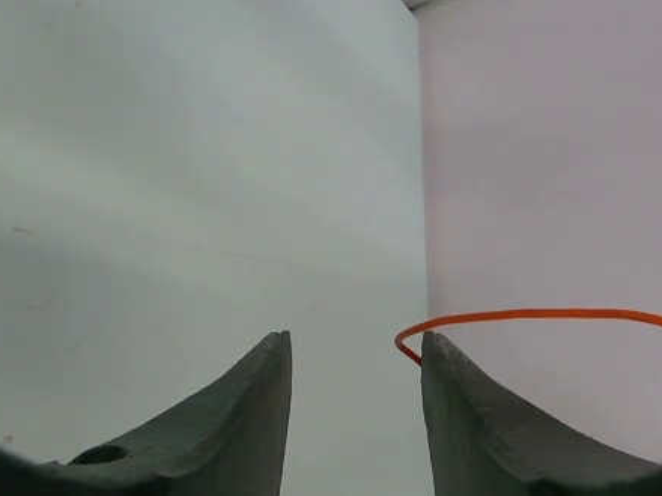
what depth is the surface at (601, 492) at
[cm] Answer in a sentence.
It's about 4.1 cm away.
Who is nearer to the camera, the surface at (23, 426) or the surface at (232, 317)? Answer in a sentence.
The surface at (23, 426) is the nearer one.
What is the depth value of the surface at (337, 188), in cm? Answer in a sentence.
I'd say 57.7 cm.
